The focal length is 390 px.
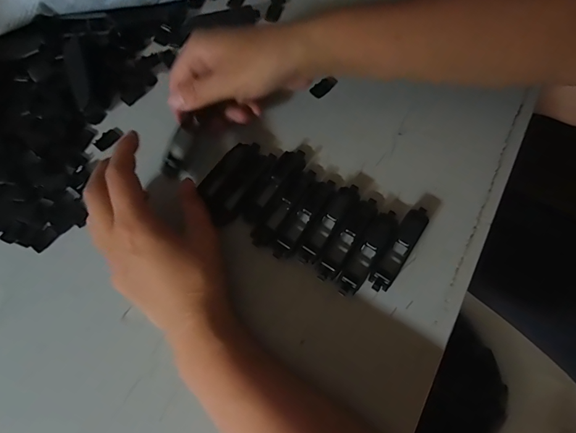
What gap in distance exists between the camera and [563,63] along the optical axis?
0.838 ft

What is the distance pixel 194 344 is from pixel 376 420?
0.423 feet

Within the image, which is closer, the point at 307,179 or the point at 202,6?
the point at 307,179

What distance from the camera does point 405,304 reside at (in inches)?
11.25

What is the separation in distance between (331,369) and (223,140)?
0.201 m

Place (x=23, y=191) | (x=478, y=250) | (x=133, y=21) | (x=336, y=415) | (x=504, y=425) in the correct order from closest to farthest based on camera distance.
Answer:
1. (x=336, y=415)
2. (x=478, y=250)
3. (x=23, y=191)
4. (x=133, y=21)
5. (x=504, y=425)

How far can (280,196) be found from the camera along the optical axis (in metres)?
0.309

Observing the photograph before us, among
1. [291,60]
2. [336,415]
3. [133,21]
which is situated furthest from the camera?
[133,21]

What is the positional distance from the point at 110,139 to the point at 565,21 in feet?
1.142

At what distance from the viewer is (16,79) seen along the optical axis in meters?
0.361

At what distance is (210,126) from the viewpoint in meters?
0.333

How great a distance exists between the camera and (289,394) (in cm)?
23.4

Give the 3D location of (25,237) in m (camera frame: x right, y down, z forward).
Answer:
(-0.205, 0.017, 0.318)

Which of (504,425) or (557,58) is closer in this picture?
(557,58)

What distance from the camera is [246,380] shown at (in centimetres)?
23.0

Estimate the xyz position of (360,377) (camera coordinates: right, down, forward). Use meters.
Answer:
(0.051, 0.112, 0.271)

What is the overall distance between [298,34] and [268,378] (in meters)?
0.221

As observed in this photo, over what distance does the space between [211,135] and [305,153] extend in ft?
0.265

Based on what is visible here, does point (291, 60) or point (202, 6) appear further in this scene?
point (202, 6)

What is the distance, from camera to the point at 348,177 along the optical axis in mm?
325

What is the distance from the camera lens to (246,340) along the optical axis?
248 mm

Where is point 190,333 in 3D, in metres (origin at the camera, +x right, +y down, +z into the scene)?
(-0.058, 0.070, 0.240)

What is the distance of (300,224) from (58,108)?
23.6 cm
